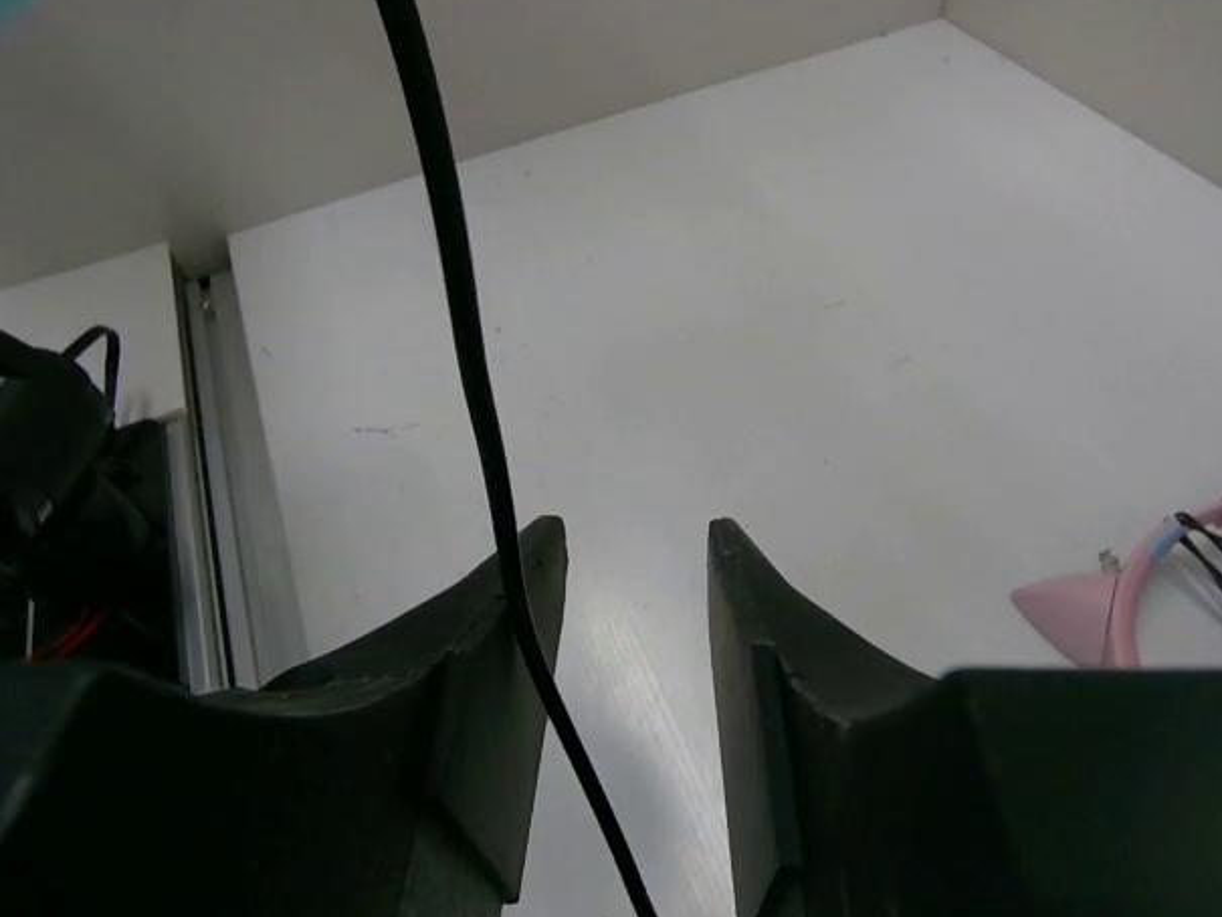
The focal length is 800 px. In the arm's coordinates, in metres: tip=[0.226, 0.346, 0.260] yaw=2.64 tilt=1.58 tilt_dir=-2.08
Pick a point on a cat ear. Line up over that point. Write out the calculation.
Cat ear: at (1065, 610)
Going straight down, the gripper lands at: (688, 855)
Error right in the image ≈ 0.182 m
Error up in the image ≈ 0.100 m
Image right, in the arm's axes = (cos(yaw), sin(yaw)) = (cos(2.64), sin(2.64)) = (-0.877, 0.481)
Image up, in the arm's axes = (-sin(yaw), cos(yaw)) = (-0.481, -0.877)
Move = error right · image right + error up · image up = 0.182 · (-0.877, 0.481) + 0.100 · (-0.481, -0.877) = (-0.208, 0.000) m
Goal = tip + move = (0.226, 0.346) + (-0.208, 0.000) = (0.018, 0.346) m
Distance to move = √((-0.208)² + 0.000²) = 0.208 m
Lined up already (within 0.02 m)? 0.208 ≥ 0.02, so no
